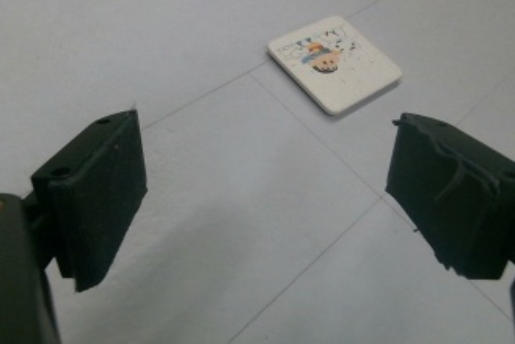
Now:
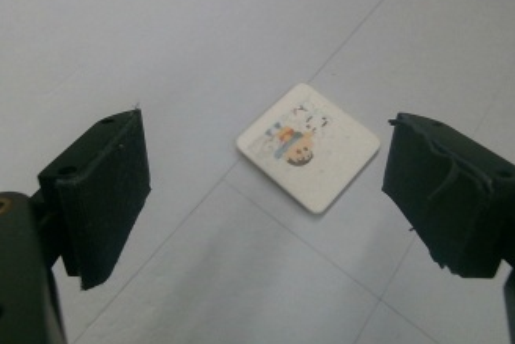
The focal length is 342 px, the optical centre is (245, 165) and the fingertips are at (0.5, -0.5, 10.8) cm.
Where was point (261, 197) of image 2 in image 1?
[281, 93]
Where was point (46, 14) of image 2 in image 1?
out of view
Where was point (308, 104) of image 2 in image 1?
[340, 31]
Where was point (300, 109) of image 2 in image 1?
[332, 32]
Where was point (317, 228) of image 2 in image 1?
[331, 128]
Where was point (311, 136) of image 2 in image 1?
[338, 54]
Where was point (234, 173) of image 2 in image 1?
[260, 70]
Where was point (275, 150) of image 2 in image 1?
[303, 56]
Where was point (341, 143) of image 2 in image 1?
[365, 65]
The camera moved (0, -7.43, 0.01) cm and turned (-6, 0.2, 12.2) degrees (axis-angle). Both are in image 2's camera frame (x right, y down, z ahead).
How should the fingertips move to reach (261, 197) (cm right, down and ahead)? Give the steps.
In image 1: (281, 93)
Lens distortion: small
With the camera's turn undone = (281, 93) rotated by (6, -0.2, -12.2) degrees = (260, 49)
Shift in y = 49 - 197 = -148 px
Pixels from centre = 49 - 165 = -116 px
Depth = (focal length * move down - pixels from centre * move ahead) / shift = (342 * (-7.43) - (-116) * 0.01) / (-148) = (-2541.06 - (-1.16)) / (-148) = -2539.9 / (-148) = 17.2 cm
Right of the camera = (x - centre x) * depth / focal length = (261 - 245) * 17.2 / 342 = 0.8 cm
Down from the camera = (y - centre y) * depth / focal length = (197 - 165) * 17.2 / 342 = 1.6 cm
Offset = (right, down, depth) - fingertips = (0.8, 1.6, 17.2) - (0.5, -0.5, 10.8) = (0.3, 2.1, 6.4) cm
Would closing now pinch that exact spot? no
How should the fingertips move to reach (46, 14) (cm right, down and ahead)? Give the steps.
In image 1: out of view, so can't triangulate
Estimated depth ~ 22.2 cm
Right of the camera ~ -13.1 cm
Down from the camera ~ -9.9 cm
Offset = (right, down, depth) - fingertips = (-13.1, -9.9, 22.2) - (0.5, -0.5, 10.8) = (-13.6, -9.4, 11.4) cm
Would closing now pinch that exact spot? no
